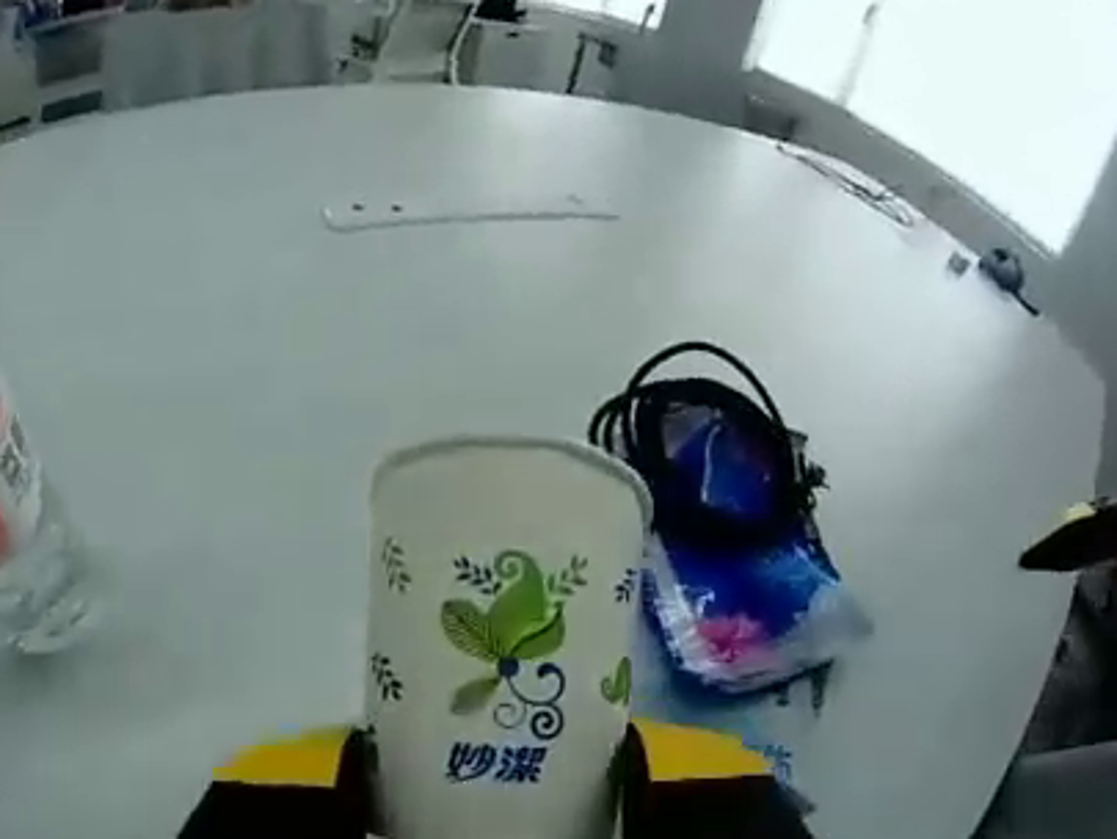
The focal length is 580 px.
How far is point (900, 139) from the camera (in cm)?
172.6
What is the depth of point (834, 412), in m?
0.379
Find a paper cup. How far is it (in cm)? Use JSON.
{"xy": [506, 536], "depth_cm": 10.7}
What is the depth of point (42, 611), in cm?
15.7
